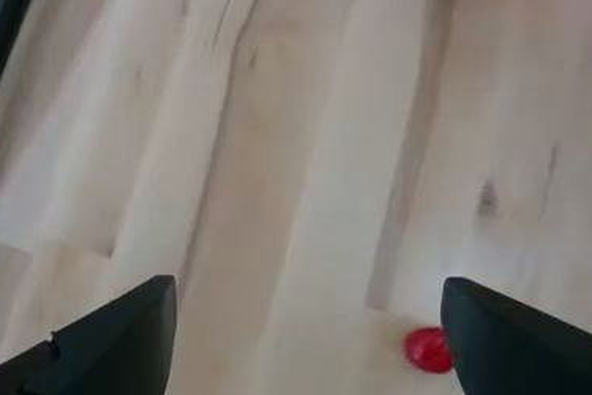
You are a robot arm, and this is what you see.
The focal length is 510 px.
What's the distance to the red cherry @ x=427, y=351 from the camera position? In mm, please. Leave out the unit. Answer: 233
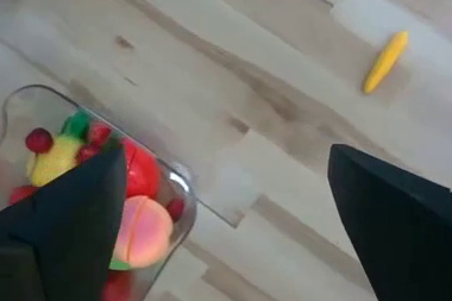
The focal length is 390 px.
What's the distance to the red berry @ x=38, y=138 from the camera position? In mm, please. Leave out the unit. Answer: 341
